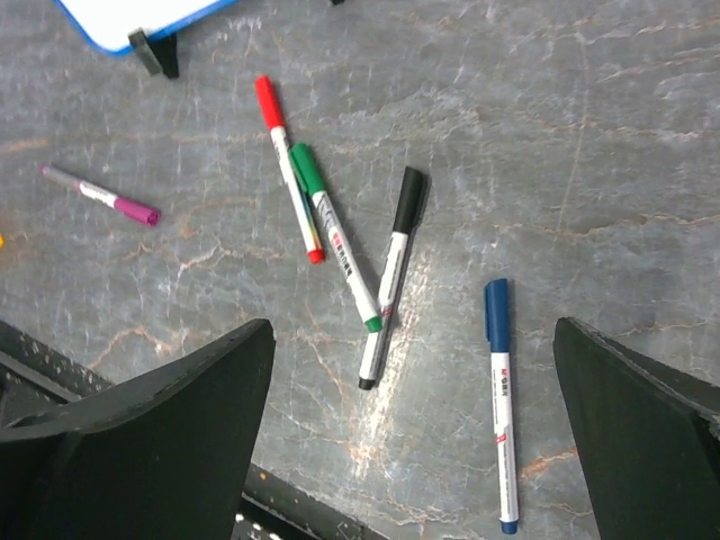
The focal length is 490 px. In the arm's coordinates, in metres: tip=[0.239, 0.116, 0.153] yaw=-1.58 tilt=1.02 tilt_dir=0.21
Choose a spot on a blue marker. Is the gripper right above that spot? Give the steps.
Blue marker: at (495, 291)
Spot straight below the gripper: (496, 324)
Offset right in the image ≈ 0.000 m
Offset up in the image ≈ 0.018 m
Image right, in the arm's axes = (cos(yaw), sin(yaw)) = (cos(-1.58), sin(-1.58)) = (-0.009, -1.000)
Image up, in the arm's axes = (-sin(yaw), cos(yaw)) = (1.000, -0.009)
Move = offset right * image right + offset up * image up = 0.000 * (-0.009, -1.000) + 0.018 * (1.000, -0.009) = (0.018, 0.000) m
New position = tip + move = (0.239, 0.116) + (0.018, 0.000) = (0.257, 0.116) m
Distance to move = sqrt(0.018^2 + 0.000^2) = 0.018 m
Lined up (within 0.02 m)? 0.018 < 0.02, so yes
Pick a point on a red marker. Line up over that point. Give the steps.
Red marker: at (263, 84)
Spot straight below the gripper: (496, 324)
Offset right in the image ≈ -0.161 m
Offset up in the image ≈ 0.169 m
Image right, in the arm's axes = (cos(yaw), sin(yaw)) = (cos(-1.58), sin(-1.58)) = (-0.009, -1.000)
Image up, in the arm's axes = (-sin(yaw), cos(yaw)) = (1.000, -0.009)
Move = offset right * image right + offset up * image up = -0.161 * (-0.009, -1.000) + 0.169 * (1.000, -0.009) = (0.170, 0.159) m
New position = tip + move = (0.239, 0.116) + (0.170, 0.159) = (0.409, 0.275) m
Distance to move = sqrt(0.170^2 + 0.159^2) = 0.233 m
Lined up to begin with (within 0.02 m)? 0.233 >= 0.02, so no
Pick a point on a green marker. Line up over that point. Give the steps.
Green marker: at (299, 154)
Spot straight below the gripper: (496, 324)
Offset right in the image ≈ -0.130 m
Offset up in the image ≈ 0.114 m
Image right, in the arm's axes = (cos(yaw), sin(yaw)) = (cos(-1.58), sin(-1.58)) = (-0.009, -1.000)
Image up, in the arm's axes = (-sin(yaw), cos(yaw)) = (1.000, -0.009)
Move = offset right * image right + offset up * image up = -0.130 * (-0.009, -1.000) + 0.114 * (1.000, -0.009) = (0.115, 0.129) m
New position = tip + move = (0.239, 0.116) + (0.115, 0.129) = (0.354, 0.245) m
Distance to move = sqrt(0.115^2 + 0.129^2) = 0.173 m
Lined up to begin with (within 0.02 m)? 0.173 >= 0.02, so no
